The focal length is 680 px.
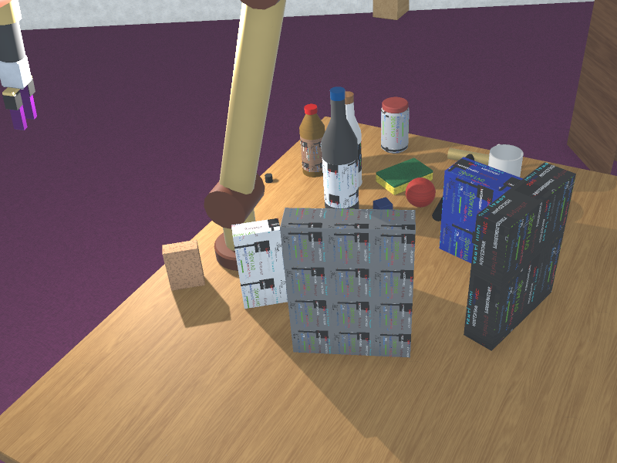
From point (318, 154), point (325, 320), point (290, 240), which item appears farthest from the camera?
point (318, 154)

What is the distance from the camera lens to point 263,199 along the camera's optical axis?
159.0cm

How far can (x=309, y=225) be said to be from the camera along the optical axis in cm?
103.0

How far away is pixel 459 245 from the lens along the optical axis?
53.46 inches

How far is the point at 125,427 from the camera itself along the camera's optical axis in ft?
3.577

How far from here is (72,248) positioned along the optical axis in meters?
2.749

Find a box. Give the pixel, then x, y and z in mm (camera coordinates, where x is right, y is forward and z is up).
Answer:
[517,253], at (331, 1074, -35)

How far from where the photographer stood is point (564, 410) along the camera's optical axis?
1.066m

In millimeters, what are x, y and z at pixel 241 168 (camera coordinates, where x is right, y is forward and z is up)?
(-123, 1252, 116)

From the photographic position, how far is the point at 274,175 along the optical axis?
1671 millimetres

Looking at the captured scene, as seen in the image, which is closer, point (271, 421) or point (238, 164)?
point (271, 421)

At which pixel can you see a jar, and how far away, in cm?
(394, 125), 166.5 cm

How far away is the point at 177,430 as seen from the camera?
1079 millimetres

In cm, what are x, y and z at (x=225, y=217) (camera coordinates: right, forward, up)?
(-16.1, 131.7, 2.6)

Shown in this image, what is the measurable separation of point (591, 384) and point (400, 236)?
41.2cm

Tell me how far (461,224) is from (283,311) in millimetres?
387

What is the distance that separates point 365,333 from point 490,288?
0.220 m

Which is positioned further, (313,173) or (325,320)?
(313,173)

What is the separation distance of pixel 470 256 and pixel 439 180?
0.309m

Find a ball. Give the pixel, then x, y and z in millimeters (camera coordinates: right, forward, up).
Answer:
(420, 192), at (245, 1481, 85)
